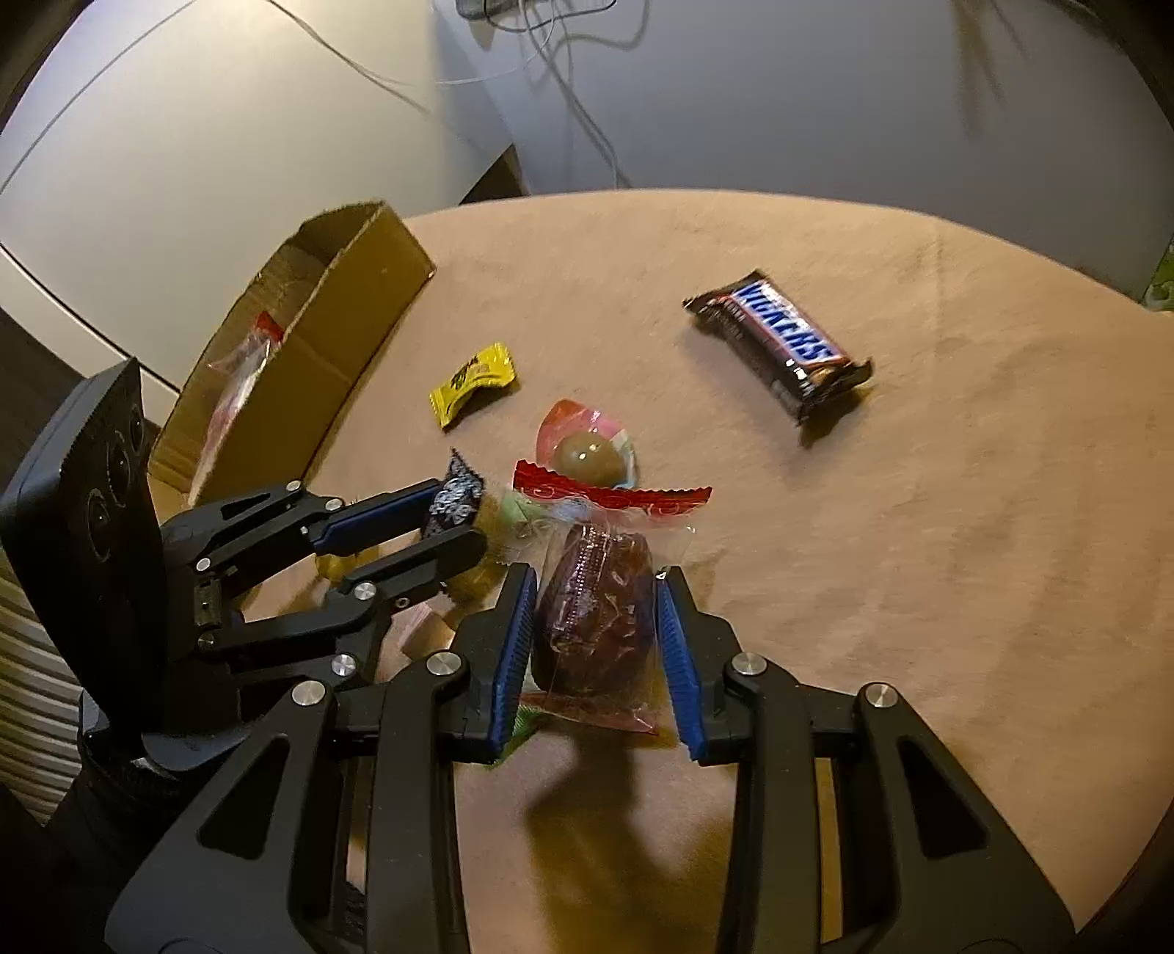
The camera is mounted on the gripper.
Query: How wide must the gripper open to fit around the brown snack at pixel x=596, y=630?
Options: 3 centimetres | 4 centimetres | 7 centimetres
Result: 3 centimetres
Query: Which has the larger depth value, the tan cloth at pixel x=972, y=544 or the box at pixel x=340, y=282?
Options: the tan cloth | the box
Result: the box
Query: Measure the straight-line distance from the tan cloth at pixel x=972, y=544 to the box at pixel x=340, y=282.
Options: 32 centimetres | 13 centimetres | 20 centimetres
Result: 32 centimetres
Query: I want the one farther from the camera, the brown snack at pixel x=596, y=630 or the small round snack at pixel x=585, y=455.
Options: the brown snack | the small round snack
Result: the small round snack
